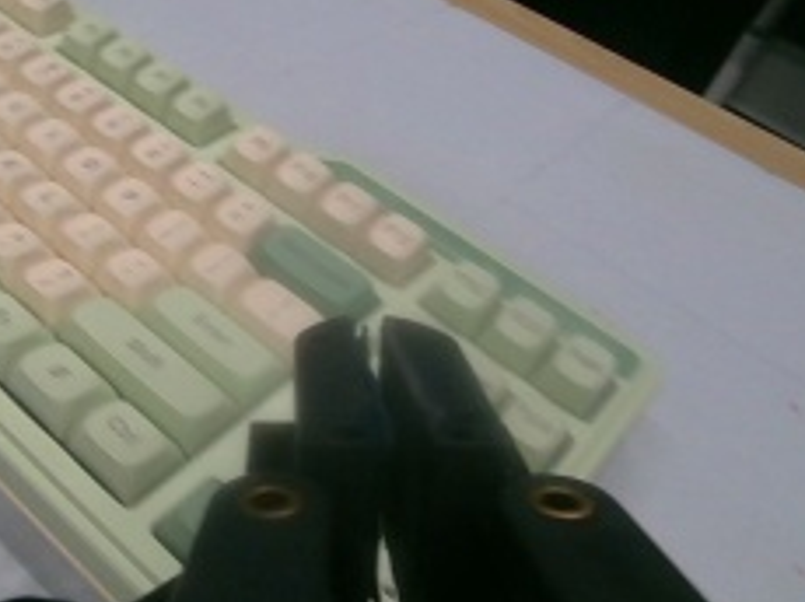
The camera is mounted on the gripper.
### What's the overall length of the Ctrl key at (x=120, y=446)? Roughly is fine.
2cm

